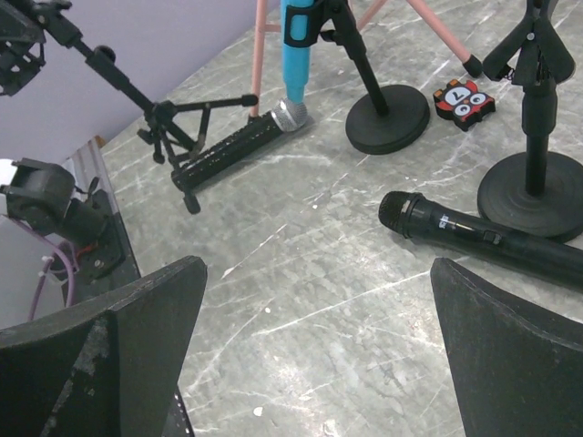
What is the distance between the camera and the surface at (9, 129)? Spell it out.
eight hundred thirteen millimetres
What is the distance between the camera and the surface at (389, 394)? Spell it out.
three hundred fifty-three millimetres
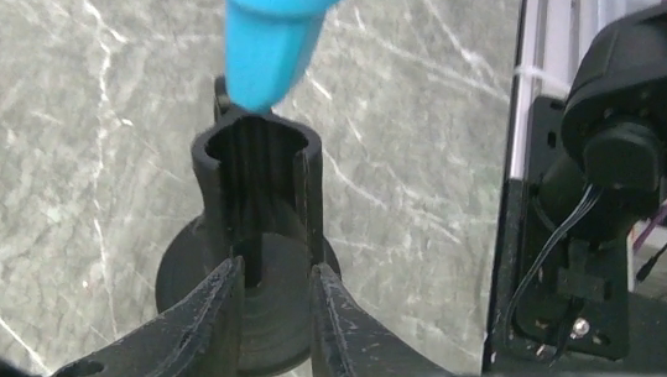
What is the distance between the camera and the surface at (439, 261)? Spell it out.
three hundred sixty millimetres
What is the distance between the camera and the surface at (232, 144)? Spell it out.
one hundred eighty-six millimetres
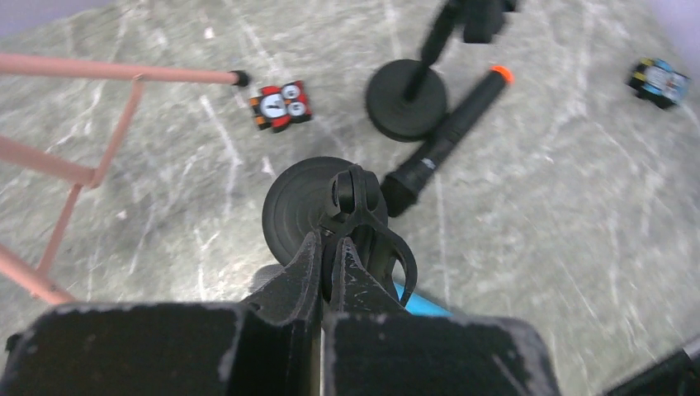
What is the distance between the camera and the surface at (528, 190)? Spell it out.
four hundred sixty millimetres
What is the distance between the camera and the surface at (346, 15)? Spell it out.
four hundred eighty-one millimetres
